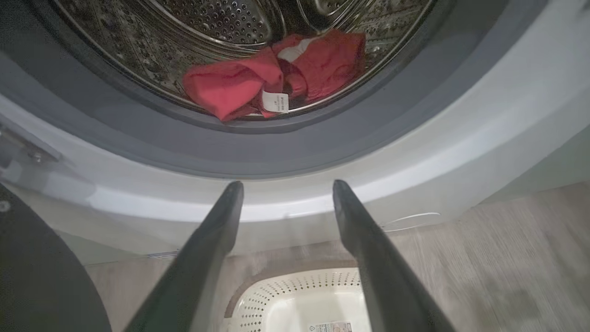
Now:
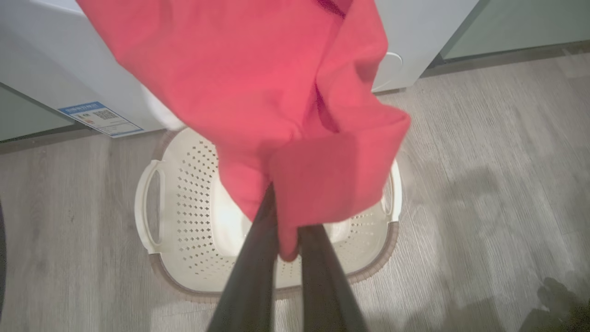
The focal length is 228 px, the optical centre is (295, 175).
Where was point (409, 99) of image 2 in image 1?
[446, 230]
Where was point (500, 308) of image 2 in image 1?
out of view
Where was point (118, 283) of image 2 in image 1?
out of view
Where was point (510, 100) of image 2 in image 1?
[547, 229]
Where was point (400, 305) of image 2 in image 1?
out of view
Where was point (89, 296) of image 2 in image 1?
out of view
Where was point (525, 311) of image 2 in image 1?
out of view
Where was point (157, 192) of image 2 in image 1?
out of view
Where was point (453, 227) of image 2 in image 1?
out of view
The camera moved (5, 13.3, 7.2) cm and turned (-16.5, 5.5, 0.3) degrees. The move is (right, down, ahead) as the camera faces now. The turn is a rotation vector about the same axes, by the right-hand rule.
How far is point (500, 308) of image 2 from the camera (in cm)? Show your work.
Match in image 1: out of view, so can't triangulate
Depth by eye ~ 37.8 cm
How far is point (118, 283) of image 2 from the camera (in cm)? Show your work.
Match in image 1: out of view, so can't triangulate
Depth by eye ~ 42.4 cm
